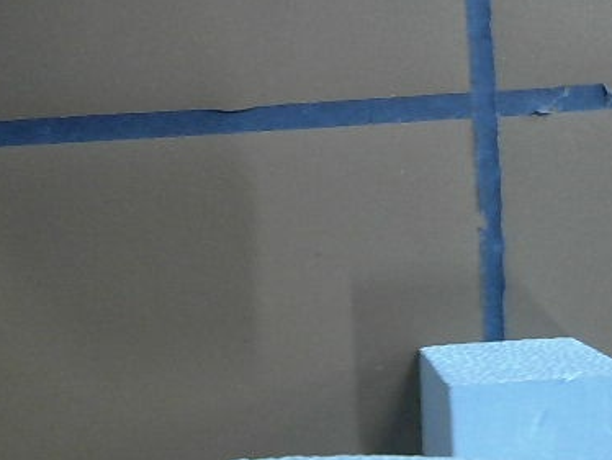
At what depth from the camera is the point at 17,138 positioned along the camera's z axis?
285mm

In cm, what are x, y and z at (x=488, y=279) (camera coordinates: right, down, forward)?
(7.0, 1.9, 29.2)

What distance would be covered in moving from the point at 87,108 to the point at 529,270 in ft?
0.585

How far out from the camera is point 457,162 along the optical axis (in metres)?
0.289

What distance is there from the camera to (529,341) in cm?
28.7

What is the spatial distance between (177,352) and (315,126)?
0.328 ft

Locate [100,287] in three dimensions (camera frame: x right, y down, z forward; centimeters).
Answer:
(-7.7, 2.1, 28.9)

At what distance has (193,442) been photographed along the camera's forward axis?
11.57 inches

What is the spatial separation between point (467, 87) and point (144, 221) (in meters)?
0.132

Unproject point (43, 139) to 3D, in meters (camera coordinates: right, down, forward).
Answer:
(-0.098, -0.034, 0.285)

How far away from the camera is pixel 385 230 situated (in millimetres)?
290

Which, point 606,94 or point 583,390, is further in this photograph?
point 606,94

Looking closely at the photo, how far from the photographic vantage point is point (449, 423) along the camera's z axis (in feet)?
0.772

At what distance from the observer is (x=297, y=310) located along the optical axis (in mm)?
291

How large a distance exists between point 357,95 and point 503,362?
4.34 inches

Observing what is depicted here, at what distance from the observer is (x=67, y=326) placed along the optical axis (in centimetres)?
29.0

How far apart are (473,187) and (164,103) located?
0.121m

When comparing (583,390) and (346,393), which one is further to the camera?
(346,393)

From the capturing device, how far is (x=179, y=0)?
0.283 meters
